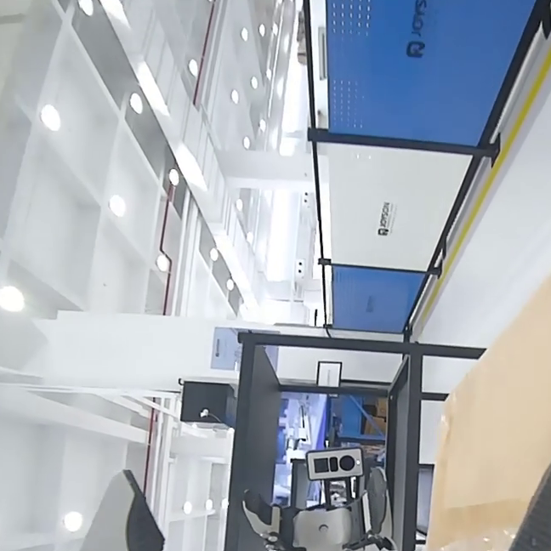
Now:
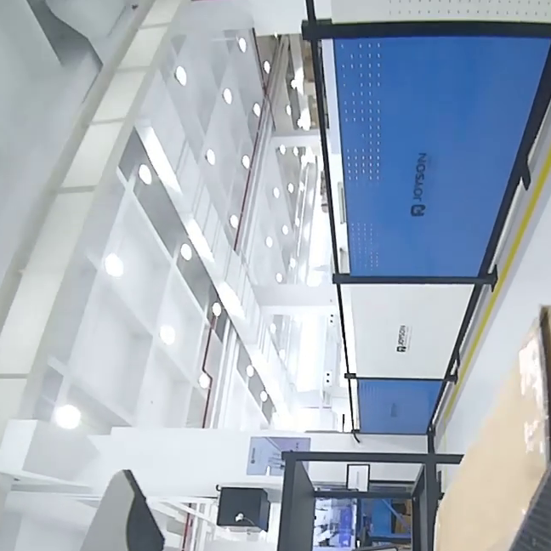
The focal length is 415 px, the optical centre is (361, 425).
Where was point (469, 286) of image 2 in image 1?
[466, 158]
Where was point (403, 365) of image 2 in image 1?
[384, 251]
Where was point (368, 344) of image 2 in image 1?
[346, 224]
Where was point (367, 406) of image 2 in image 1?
[342, 299]
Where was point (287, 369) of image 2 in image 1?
[256, 255]
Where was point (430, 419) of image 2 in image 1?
[408, 317]
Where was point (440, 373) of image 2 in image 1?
[423, 264]
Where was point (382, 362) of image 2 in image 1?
[360, 247]
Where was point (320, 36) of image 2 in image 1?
out of view
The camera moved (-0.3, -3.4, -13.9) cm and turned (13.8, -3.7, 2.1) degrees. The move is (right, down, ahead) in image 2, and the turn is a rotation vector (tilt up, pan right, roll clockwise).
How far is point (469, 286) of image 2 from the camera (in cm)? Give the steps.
Match in image 1: (466, 158)
Lens distortion: too large to triangulate
Depth by eye ≈ 248.9 cm
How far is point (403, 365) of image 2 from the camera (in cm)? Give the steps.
Match in image 1: (384, 251)
Lens distortion: small
Without the rotation = (384, 251) rotated by (-13.8, 3.7, -2.1) degrees = (404, 358)
Disparity in y = 358 - 365 = -7 px, too small to triangulate
Depth by eye ≈ 314.6 cm
